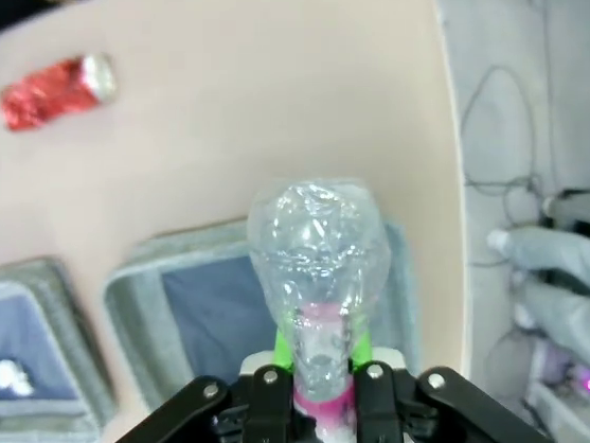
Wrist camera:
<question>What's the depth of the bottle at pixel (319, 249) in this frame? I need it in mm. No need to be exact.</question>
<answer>103</answer>
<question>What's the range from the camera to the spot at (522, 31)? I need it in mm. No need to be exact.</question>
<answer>1258</answer>
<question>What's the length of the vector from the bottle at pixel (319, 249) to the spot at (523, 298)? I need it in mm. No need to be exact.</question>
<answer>1469</answer>
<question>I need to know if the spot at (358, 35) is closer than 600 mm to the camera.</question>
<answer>yes</answer>
